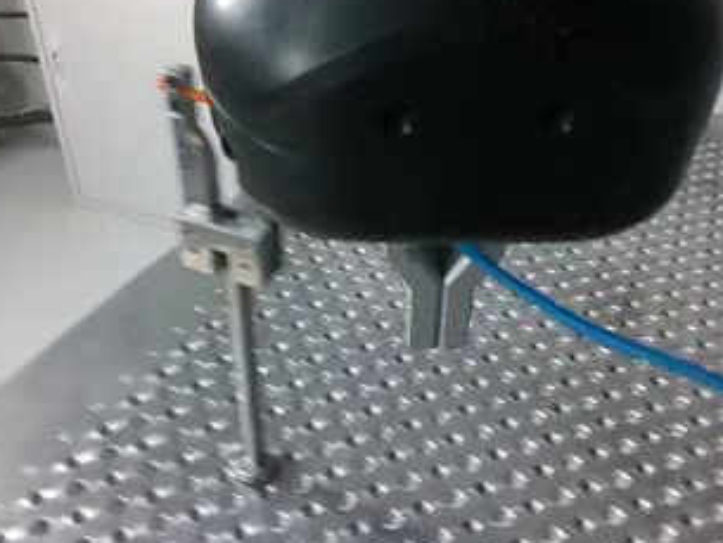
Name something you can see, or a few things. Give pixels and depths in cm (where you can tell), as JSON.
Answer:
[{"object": "blue cable", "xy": [641, 347]}, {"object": "clip", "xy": [228, 240], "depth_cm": 23.0}]

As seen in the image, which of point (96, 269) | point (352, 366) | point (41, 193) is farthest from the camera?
point (41, 193)

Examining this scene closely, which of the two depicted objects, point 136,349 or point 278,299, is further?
point 278,299

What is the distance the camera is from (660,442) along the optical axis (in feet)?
1.059

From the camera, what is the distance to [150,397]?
1.108ft

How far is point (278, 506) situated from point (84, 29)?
1.448m

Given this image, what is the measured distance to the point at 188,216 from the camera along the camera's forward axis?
233mm

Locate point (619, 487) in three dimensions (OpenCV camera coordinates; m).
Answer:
(0.110, 0.092, 0.302)

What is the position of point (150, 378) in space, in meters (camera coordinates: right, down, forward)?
(-0.102, 0.052, 0.350)

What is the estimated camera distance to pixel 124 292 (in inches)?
15.84

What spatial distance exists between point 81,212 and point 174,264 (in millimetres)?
1470

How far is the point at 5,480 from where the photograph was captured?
0.298 metres

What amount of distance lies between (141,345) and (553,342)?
0.703ft

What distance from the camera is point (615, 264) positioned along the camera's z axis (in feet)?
1.447

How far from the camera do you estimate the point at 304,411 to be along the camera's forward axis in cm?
33.3

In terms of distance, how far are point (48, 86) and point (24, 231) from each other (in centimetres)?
33.4

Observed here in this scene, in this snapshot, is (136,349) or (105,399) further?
(136,349)

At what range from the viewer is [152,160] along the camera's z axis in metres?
1.626
